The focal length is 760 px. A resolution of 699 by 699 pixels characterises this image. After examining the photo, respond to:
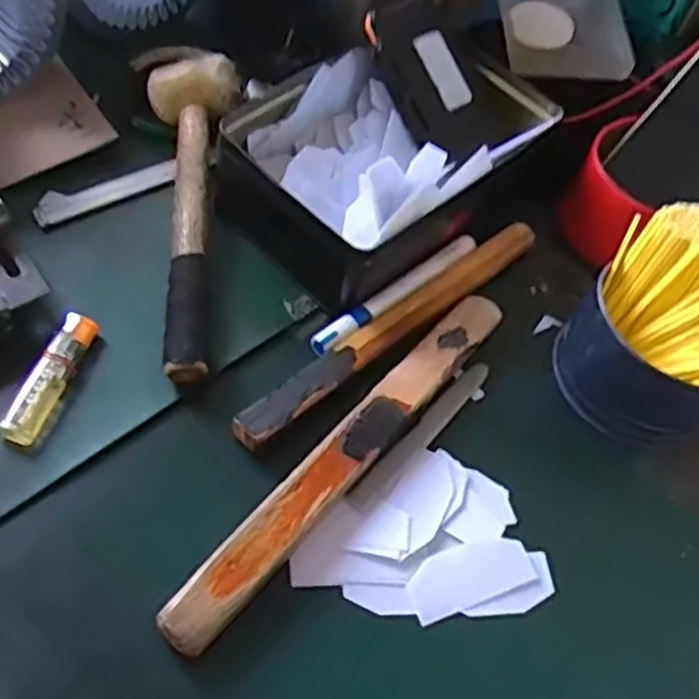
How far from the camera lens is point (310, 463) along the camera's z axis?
422mm

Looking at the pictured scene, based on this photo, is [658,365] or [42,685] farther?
[658,365]

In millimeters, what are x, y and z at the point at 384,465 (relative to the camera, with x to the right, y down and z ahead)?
(19, 66, 445)

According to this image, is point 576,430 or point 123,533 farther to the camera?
point 576,430

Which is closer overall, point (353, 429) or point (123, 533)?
point (123, 533)

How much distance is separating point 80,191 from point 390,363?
25.2 centimetres

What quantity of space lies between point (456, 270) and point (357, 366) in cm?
10.9

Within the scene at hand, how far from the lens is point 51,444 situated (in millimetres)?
422

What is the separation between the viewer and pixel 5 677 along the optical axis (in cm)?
34.2

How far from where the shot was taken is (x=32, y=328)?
0.45 m

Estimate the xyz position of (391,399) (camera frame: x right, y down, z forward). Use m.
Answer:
(0.024, 0.028, 0.449)

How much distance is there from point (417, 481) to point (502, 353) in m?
0.11

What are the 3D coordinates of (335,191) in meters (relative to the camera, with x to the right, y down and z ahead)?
(-0.010, -0.105, 0.502)

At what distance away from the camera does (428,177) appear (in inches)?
19.68

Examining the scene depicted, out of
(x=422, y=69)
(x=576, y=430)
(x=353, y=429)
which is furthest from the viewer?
(x=422, y=69)

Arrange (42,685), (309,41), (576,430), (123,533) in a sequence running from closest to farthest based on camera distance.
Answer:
(42,685)
(123,533)
(576,430)
(309,41)

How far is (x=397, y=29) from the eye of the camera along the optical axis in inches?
20.90

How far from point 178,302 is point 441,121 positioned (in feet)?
0.76

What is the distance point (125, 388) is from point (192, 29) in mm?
385

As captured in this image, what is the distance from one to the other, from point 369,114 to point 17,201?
257 millimetres

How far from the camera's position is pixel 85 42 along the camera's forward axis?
588 millimetres

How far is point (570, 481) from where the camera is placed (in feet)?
1.52

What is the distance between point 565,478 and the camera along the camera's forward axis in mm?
464
